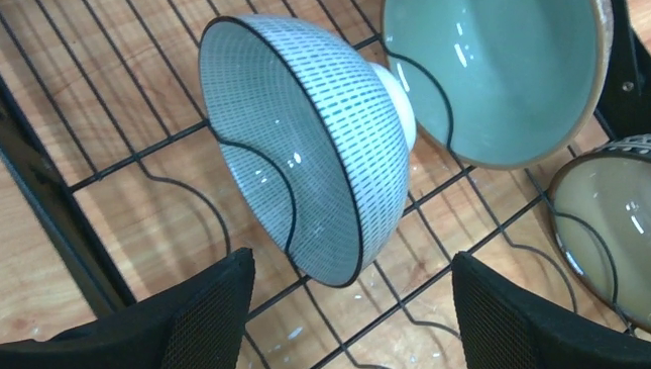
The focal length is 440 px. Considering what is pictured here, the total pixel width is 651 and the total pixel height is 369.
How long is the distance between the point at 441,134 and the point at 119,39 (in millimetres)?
179

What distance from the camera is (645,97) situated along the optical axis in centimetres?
22.8

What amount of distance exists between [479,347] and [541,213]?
18.7 centimetres

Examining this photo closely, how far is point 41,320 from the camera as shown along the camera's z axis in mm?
202

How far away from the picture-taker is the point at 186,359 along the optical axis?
0.09 meters

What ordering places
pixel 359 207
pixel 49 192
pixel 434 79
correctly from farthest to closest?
pixel 434 79 > pixel 49 192 > pixel 359 207

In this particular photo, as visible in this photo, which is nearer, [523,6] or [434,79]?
[523,6]

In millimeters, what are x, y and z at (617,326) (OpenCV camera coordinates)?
(183, 88, 256)

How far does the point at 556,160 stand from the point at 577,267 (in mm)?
72

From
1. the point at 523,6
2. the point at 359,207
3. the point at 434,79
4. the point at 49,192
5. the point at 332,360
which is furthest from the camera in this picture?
the point at 434,79

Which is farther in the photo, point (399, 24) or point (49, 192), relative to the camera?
point (399, 24)

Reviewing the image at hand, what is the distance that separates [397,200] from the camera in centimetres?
15.3

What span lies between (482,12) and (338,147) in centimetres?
14.1

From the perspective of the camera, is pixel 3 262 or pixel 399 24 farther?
pixel 399 24

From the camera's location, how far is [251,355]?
215mm

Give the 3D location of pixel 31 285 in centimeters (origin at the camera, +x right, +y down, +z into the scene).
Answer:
(-13.5, 4.7, 20.5)

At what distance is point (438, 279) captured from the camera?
9.51 inches

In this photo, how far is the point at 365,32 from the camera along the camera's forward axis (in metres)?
0.27

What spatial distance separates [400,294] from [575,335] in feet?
0.55

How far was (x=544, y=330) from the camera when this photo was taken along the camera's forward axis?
7.6 cm

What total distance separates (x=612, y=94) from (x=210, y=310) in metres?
0.25

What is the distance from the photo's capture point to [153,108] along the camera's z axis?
0.23 metres

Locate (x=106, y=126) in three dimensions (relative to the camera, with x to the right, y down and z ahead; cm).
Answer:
(-11.0, -2.9, 22.8)
